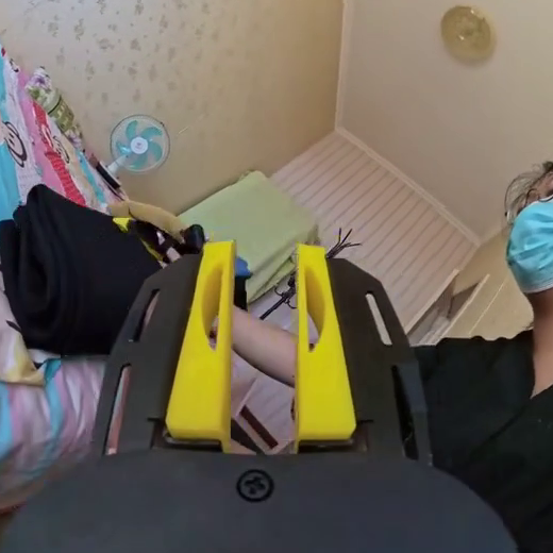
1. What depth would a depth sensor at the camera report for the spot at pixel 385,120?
~2.7m
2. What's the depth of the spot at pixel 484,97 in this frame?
~1.7m
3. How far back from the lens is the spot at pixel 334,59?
~2.4m
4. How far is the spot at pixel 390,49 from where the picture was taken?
~2.0m
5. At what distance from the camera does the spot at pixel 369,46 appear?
~2.1m
